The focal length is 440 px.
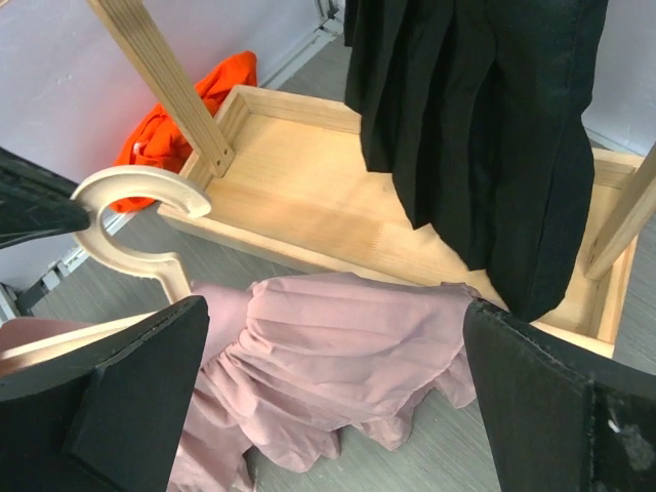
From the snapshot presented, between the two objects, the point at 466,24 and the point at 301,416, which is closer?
the point at 466,24

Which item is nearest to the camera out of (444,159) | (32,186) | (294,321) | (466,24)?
(32,186)

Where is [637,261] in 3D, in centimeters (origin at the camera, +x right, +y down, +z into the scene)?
(34.9, 1.8, 48.5)

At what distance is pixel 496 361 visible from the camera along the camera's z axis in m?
0.116

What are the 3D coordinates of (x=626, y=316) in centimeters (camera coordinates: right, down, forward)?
(32.3, 7.6, 46.4)

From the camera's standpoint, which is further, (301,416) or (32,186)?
(301,416)

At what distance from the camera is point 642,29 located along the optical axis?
44.3 cm

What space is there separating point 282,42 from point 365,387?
2.095 ft

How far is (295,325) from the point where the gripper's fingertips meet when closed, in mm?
158

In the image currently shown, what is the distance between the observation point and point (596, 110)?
0.556m

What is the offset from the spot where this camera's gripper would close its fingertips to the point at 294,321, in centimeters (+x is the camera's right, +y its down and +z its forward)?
(-2.4, 3.1, 15.2)

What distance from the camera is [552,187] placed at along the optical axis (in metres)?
0.257

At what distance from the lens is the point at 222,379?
0.321 m

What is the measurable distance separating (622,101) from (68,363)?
62.2 cm

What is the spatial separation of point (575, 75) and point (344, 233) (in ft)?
1.340

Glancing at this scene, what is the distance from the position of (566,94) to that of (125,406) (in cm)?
21.4

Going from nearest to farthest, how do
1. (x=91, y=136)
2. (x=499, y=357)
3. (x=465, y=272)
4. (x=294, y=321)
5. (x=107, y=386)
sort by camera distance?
(x=107, y=386), (x=499, y=357), (x=294, y=321), (x=465, y=272), (x=91, y=136)

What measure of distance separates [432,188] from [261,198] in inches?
12.46

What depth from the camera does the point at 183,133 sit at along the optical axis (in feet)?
1.956

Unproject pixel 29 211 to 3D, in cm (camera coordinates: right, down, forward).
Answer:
(-14.1, -1.6, 21.2)

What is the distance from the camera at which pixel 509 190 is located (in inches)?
11.49

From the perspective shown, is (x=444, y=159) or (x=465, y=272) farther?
(x=465, y=272)

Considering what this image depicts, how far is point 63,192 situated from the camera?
0.720 ft

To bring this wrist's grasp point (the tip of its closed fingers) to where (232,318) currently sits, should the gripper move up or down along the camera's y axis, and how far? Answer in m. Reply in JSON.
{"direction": "down", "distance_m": 0.028}

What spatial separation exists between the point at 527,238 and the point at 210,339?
22.7 centimetres

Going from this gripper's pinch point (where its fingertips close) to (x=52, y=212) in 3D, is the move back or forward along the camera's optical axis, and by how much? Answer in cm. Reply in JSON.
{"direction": "forward", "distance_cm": 6.7}

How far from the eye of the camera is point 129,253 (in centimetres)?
25.1
